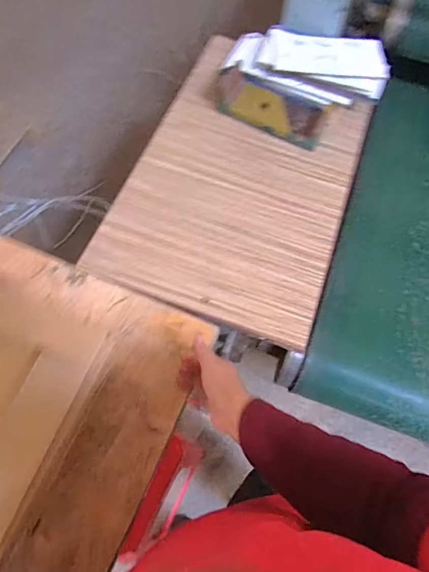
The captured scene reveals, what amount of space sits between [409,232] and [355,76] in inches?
14.13

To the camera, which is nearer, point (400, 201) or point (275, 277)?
point (275, 277)

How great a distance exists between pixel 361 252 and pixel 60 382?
2.109 ft

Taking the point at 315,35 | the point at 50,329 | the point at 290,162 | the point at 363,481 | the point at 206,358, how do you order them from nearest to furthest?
the point at 363,481 → the point at 50,329 → the point at 206,358 → the point at 290,162 → the point at 315,35

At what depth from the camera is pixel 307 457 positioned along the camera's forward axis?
41.0cm

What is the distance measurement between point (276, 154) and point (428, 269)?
38.1 centimetres

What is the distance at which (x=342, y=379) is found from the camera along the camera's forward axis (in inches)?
29.09

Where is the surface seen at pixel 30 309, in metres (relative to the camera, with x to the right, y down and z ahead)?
(-0.188, 0.024, 0.415)

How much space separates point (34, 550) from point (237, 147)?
770 millimetres

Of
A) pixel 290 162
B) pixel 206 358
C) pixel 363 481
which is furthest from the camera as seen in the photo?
pixel 290 162

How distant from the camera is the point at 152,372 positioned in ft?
2.014

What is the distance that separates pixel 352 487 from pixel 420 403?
38.6cm

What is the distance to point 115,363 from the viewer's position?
24.08 inches

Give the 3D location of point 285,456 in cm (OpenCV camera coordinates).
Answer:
(7.4, 17.8, 42.2)

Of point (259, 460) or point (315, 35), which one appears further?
point (315, 35)

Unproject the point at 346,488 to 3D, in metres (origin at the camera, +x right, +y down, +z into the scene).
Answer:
(0.124, 0.191, 0.382)

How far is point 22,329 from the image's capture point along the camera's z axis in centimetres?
41.2

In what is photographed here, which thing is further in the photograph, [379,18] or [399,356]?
[379,18]

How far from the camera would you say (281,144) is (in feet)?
2.830

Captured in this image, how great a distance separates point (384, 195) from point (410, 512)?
2.364ft

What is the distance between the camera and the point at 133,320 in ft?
2.132

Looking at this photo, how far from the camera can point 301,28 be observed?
36.65 inches

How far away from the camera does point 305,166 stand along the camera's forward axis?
0.833 metres
